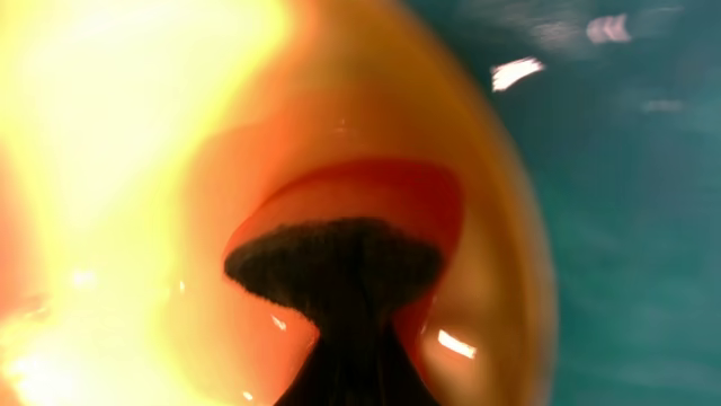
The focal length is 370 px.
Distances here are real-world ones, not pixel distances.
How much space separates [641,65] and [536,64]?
2.2cm

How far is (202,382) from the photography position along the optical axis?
11.9 cm

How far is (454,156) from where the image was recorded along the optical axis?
0.092 meters

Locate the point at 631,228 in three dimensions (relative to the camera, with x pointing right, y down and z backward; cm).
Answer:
(6.7, 0.7, -8.8)

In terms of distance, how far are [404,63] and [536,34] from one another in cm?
3.0

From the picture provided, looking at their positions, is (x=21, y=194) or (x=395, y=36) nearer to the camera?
(x=395, y=36)

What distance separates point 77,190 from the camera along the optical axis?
0.110 meters

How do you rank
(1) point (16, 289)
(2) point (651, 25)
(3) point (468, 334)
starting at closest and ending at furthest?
1. (2) point (651, 25)
2. (3) point (468, 334)
3. (1) point (16, 289)

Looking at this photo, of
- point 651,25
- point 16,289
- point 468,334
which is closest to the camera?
point 651,25

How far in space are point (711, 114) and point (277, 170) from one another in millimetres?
102

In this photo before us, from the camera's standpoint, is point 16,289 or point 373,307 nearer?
point 373,307

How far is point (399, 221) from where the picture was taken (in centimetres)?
9.4

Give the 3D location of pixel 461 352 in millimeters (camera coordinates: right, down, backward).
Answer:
(29, 43, -103)

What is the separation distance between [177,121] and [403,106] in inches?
2.43

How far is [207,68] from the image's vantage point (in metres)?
0.094

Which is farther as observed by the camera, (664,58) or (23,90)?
(23,90)

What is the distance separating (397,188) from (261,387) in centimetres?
7.7

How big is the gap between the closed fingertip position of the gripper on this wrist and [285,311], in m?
0.025

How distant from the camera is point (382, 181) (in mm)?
95

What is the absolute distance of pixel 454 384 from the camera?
10.5 centimetres

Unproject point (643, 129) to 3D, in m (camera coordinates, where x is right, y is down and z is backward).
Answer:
(0.065, -0.016, -0.083)

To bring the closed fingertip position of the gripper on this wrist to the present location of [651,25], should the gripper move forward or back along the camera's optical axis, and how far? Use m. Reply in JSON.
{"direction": "back", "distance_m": 0.017}

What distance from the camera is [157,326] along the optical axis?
0.385ft

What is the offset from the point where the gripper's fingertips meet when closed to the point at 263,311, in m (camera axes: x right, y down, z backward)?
(-0.028, -0.002, -0.014)

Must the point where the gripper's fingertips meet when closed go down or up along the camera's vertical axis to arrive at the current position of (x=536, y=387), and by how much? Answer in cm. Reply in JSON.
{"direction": "down", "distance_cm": 1.7}

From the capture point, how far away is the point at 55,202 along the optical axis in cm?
11.2

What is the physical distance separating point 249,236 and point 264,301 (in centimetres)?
2.2
